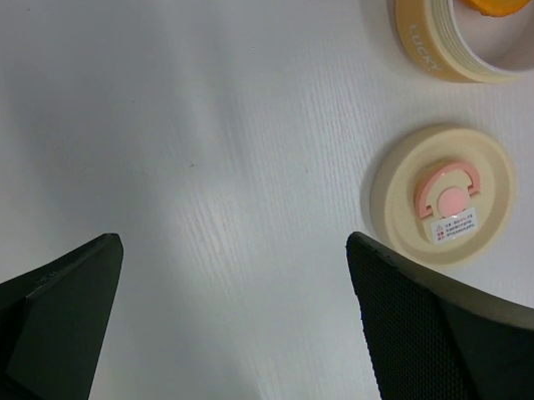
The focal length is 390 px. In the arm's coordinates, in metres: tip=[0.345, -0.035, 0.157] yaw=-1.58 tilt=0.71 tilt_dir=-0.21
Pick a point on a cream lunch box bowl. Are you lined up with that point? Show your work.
Cream lunch box bowl: at (429, 21)
Spot straight below the gripper: (201, 184)
Gap right in the picture ≈ 0.142 m
Gap up in the picture ≈ 0.107 m
Picture right, in the arm's axes = (cos(yaw), sin(yaw)) = (cos(-1.58), sin(-1.58)) = (-0.009, -1.000)
Picture up, in the arm's axes = (-sin(yaw), cos(yaw)) = (1.000, -0.009)
Move = gap right × picture right + gap up × picture up = 0.142 × (-0.009, -1.000) + 0.107 × (1.000, -0.009) = (0.106, -0.143) m
Goal = tip + move = (0.345, -0.035) + (0.106, -0.143) = (0.451, -0.178) m
Distance to move = √(0.106² + (-0.143)²) = 0.178 m
Lined up (within 0.02 m)? 0.178 ≥ 0.02, so no
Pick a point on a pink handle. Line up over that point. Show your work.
Pink handle: at (426, 187)
Spot straight below the gripper: (201, 184)
Gap right in the picture ≈ 0.167 m
Gap up in the picture ≈ -0.004 m
Picture right, in the arm's axes = (cos(yaw), sin(yaw)) = (cos(-1.58), sin(-1.58)) = (-0.009, -1.000)
Picture up, in the arm's axes = (-sin(yaw), cos(yaw)) = (1.000, -0.009)
Move = gap right × picture right + gap up × picture up = 0.167 × (-0.009, -1.000) + (-0.004) × (1.000, -0.009) = (-0.006, -0.167) m
Goal = tip + move = (0.345, -0.035) + (-0.006, -0.167) = (0.339, -0.202) m
Distance to move = √((-0.006)² + (-0.167)²) = 0.167 m
Lined up already (within 0.02 m)? 0.167 ≥ 0.02, so no
